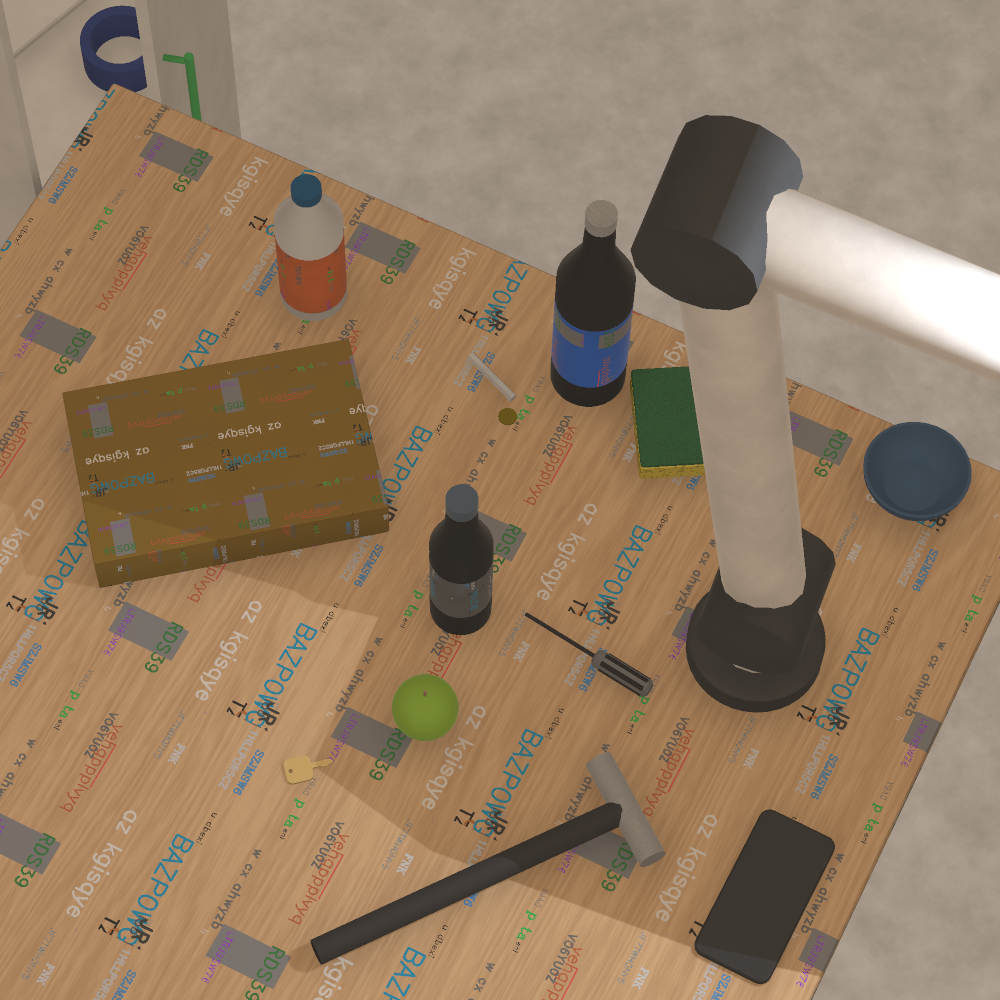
Looking through the camera, the bottle at pixel (593, 313) is about two hundred ninety-one centimetres away.
Along the camera's viewing axis, the bowl at pixel (917, 471) is three hundred five centimetres out.
The screwdriver at pixel (609, 665) has a depth from the camera of two hundred ninety-three centimetres.
The distance between the camera and the spot at pixel (643, 448) comes out to three hundred two centimetres.
Measured from the camera, the spot at pixel (124, 470) is two hundred ninety-eight centimetres away.
The spot at pixel (221, 511) appears at a camera distance of two hundred ninety-six centimetres.
Measured from the camera, the closer of the spot at pixel (185, 810) and the spot at pixel (721, 193) is the spot at pixel (721, 193).
A straight line from the bowl at pixel (917, 471) to the screwdriver at pixel (609, 665) would be thirty-eight centimetres long.
